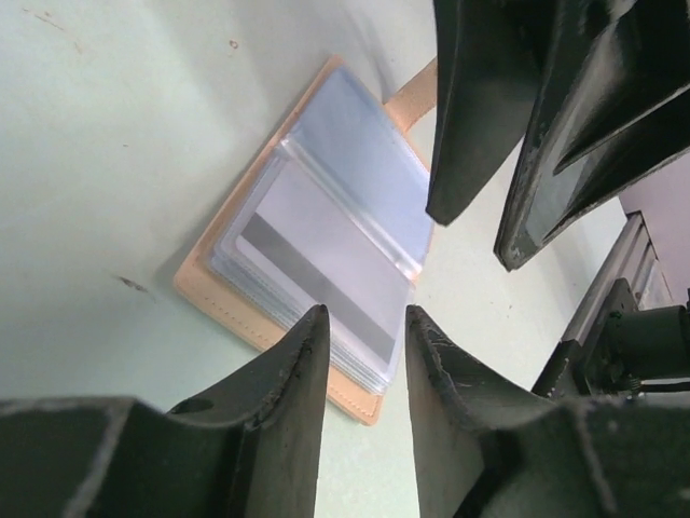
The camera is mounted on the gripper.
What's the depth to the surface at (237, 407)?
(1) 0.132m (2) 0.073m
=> 2
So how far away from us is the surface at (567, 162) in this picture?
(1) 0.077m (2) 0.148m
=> 2
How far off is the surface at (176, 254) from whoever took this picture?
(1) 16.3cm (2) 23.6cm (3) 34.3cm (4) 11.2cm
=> 1
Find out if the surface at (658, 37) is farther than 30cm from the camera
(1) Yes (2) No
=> 2
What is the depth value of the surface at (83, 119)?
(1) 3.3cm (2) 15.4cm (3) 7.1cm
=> 2
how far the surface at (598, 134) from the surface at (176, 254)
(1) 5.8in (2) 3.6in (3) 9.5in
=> 1
